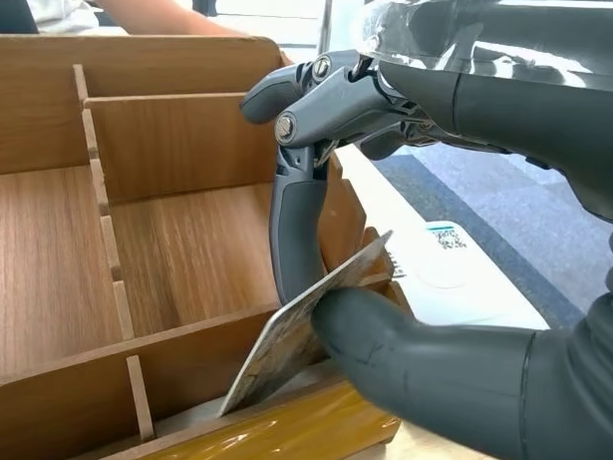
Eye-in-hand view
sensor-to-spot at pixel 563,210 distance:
67.8 in
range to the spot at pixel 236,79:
9.0 in
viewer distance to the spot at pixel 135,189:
8.5 in
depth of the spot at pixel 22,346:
6.6 in
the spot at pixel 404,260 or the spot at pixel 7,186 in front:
The spot at pixel 7,186
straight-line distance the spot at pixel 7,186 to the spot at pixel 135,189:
2.2 in
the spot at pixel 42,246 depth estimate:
7.6 in
